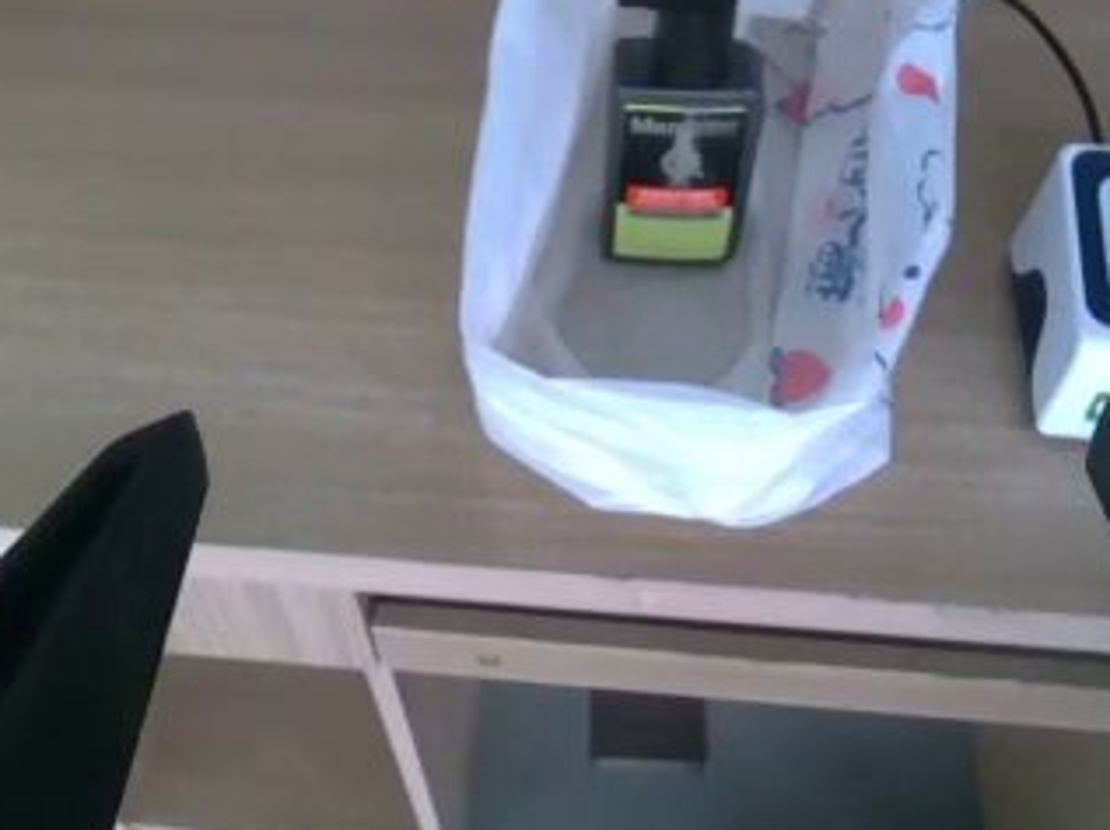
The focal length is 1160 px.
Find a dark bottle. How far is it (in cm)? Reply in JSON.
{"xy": [688, 71], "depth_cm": 43.8}
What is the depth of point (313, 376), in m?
0.49
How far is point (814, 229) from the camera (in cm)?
50.9
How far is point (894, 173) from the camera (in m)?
0.43
